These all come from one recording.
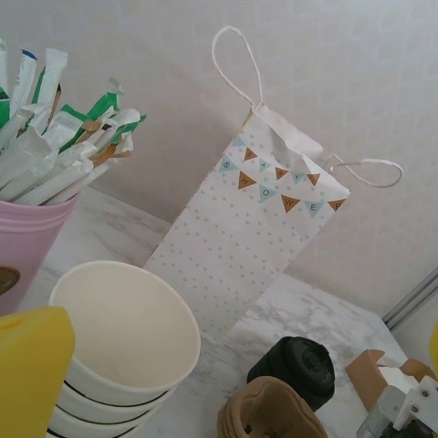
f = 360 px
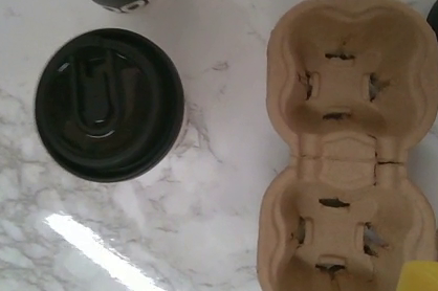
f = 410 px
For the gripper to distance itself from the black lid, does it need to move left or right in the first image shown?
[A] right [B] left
B
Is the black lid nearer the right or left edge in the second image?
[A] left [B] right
A
